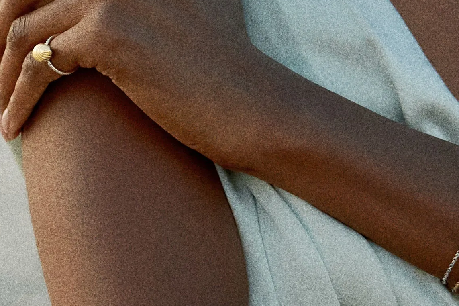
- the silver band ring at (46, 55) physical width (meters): 0.018
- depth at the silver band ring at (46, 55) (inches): 21.3
